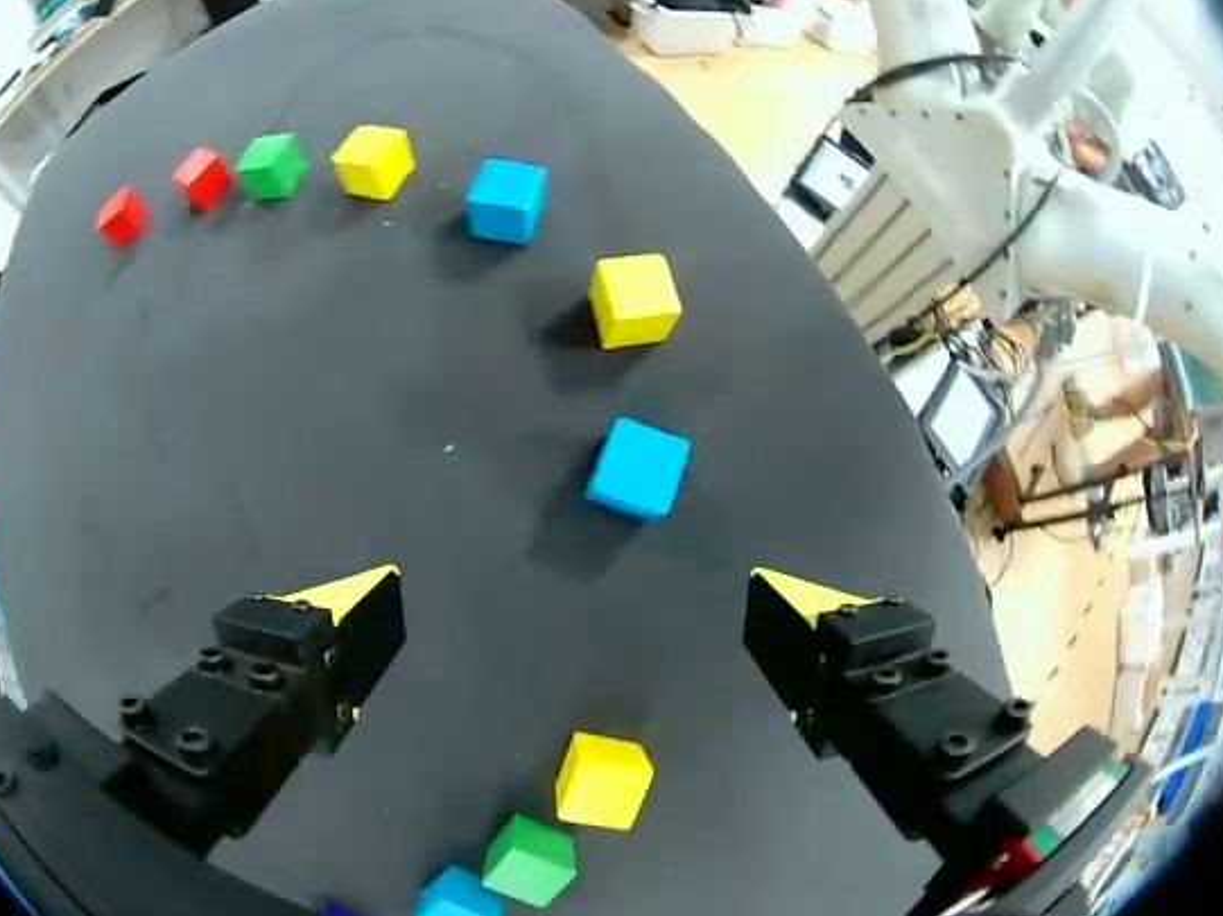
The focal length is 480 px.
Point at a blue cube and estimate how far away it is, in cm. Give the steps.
Position in the image: (640, 467)
Edge pixels: (623, 514), (654, 427)
Apparent size = √((654 - 623)² + (514 - 427)²) = 92 px
Real size ≈ 3.5 cm
Distance from the camera = focal length · real size / apparent size = 480 · 3.5 / 92 = 18.3 cm
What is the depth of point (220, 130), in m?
0.262
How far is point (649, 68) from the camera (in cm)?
138.0
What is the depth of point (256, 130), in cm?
26.1
